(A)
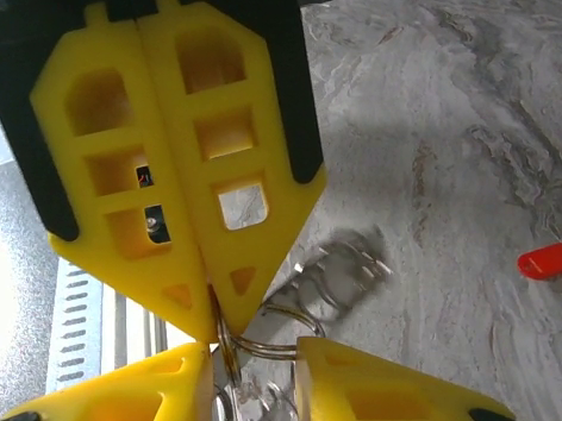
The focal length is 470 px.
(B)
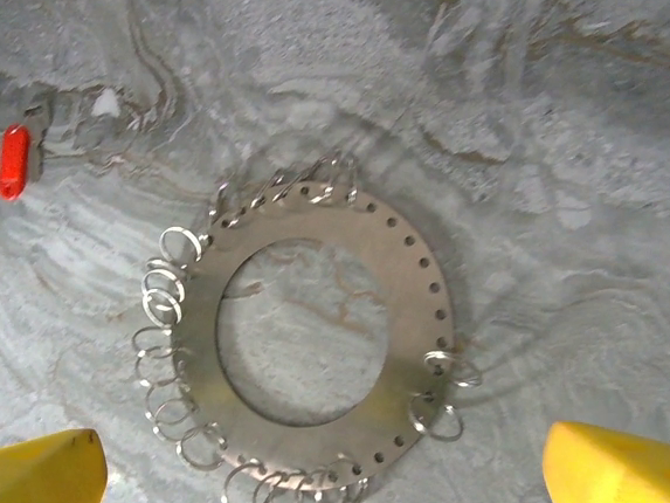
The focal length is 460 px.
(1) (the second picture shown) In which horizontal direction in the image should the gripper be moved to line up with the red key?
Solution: Left.
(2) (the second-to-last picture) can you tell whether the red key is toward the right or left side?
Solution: Right.
